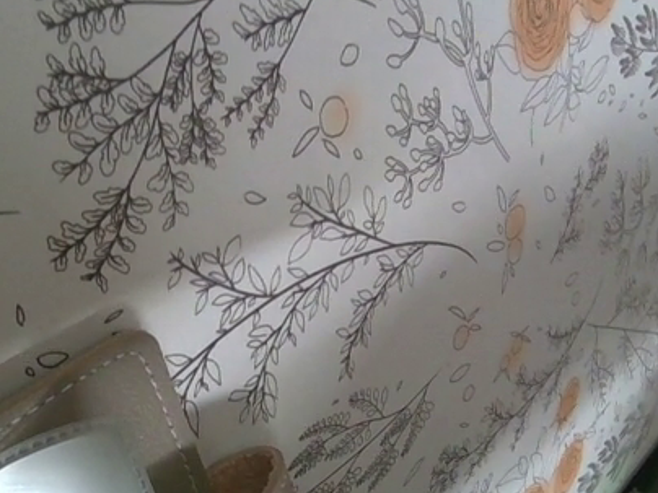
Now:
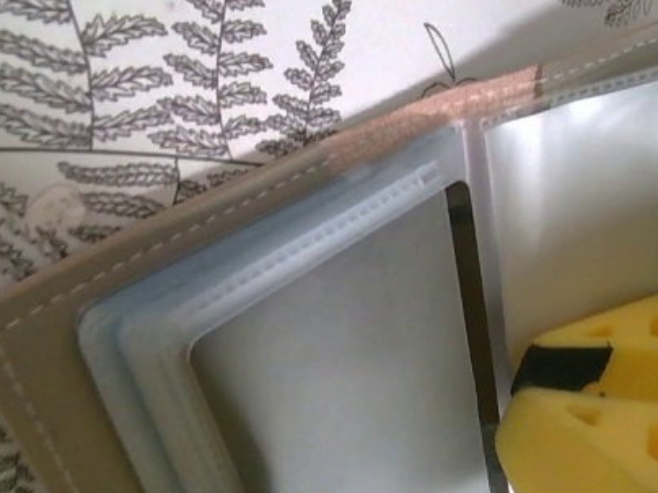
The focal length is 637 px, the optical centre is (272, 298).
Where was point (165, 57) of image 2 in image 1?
out of view
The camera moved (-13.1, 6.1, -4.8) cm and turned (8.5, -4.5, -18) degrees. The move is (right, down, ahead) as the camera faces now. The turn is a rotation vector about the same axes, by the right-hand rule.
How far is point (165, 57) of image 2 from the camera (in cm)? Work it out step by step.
In image 1: out of view, so can't triangulate
Estimated depth ≈ 8.3 cm
